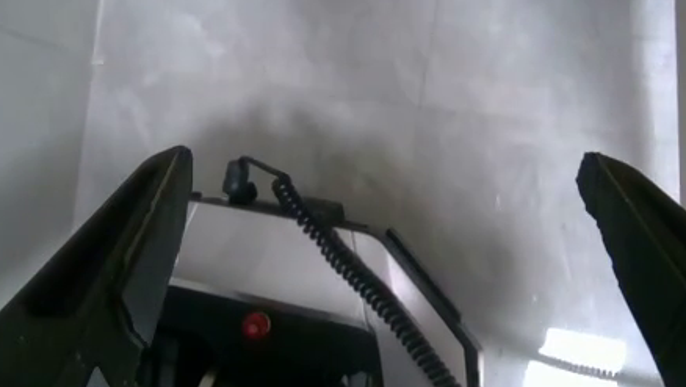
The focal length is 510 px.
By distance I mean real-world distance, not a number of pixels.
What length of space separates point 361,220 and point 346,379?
0.269 meters

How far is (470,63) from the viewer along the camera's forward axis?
70.9cm

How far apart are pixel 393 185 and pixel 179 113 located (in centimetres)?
37.0

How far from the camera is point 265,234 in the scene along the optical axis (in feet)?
1.748

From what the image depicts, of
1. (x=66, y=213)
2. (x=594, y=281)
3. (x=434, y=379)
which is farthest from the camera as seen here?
(x=66, y=213)

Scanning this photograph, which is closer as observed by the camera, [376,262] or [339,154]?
[376,262]

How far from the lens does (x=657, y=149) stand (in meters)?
0.647

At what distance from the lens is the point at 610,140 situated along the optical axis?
662 millimetres

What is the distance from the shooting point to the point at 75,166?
2.882 ft

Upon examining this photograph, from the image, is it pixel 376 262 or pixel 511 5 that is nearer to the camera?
pixel 376 262

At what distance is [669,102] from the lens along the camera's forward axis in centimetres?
63.8

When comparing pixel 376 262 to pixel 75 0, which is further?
pixel 75 0

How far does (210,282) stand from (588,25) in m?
0.573

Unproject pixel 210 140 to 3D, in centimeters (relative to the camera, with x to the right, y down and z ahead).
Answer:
(-21.0, -8.5, 82.0)

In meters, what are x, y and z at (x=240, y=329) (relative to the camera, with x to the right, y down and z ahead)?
(-0.107, 0.143, 0.545)

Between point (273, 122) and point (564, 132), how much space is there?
419 millimetres

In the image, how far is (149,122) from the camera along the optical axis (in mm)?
847

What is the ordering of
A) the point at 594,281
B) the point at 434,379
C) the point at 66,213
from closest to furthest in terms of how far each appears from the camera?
the point at 434,379, the point at 594,281, the point at 66,213

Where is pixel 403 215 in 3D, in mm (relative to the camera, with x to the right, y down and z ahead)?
(87, 32, 741)

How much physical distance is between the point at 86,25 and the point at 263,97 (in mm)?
326

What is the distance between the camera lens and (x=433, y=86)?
72.5 cm

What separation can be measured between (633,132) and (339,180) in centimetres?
40.2

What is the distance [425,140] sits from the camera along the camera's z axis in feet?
2.393
